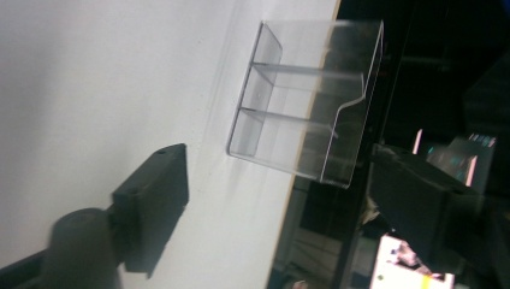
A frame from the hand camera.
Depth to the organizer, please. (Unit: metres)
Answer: Maybe 0.204 meters.
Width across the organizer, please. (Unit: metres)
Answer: About 0.115 meters across.
